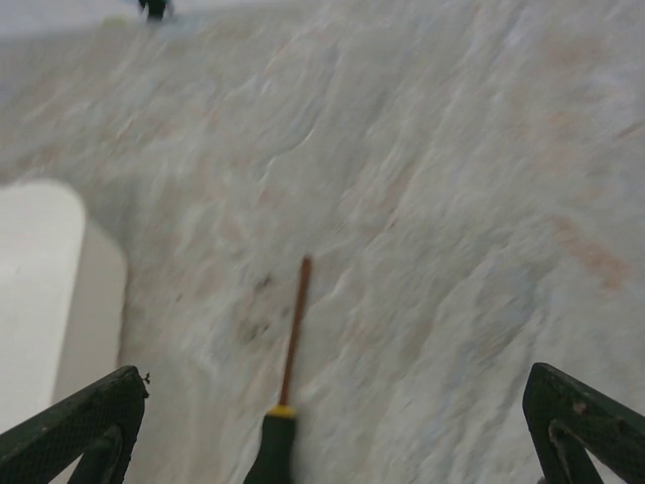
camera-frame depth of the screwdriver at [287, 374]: 23.0 centimetres
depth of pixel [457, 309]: 23.3 centimetres
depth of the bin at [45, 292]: 28.2 centimetres
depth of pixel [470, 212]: 26.2 centimetres
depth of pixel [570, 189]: 25.8 centimetres
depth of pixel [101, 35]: 44.5 centimetres
